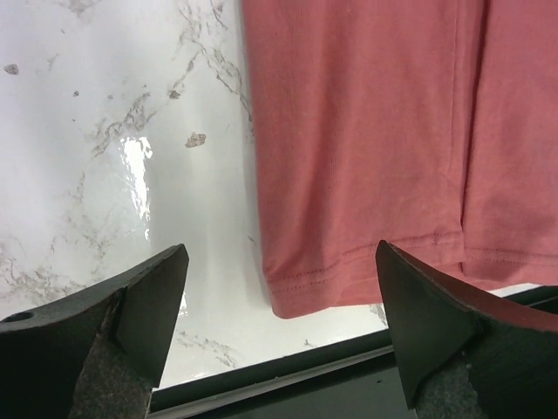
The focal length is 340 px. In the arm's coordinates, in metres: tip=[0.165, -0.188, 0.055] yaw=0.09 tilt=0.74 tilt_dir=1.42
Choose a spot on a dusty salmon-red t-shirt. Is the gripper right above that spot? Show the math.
Dusty salmon-red t-shirt: pixel (377, 93)
Where the gripper would land: (265, 234)
Error right in the image ≈ 0.065 m
Error up in the image ≈ 0.076 m
Image right, in the arm's axes = (cos(yaw), sin(yaw)) = (cos(0.09), sin(0.09)) = (0.996, 0.090)
Image up, in the arm's axes = (-sin(yaw), cos(yaw)) = (-0.090, 0.996)
Move = error right × image right + error up × image up = 0.065 × (0.996, 0.090) + 0.076 × (-0.090, 0.996) = (0.058, 0.082) m
New position = tip + move = (0.165, -0.188) + (0.058, 0.082) = (0.223, -0.106) m
Distance to move = √(0.058² + 0.082²) = 0.100 m
Lined up (within 0.02 m)? 0.100 ≥ 0.02, so no
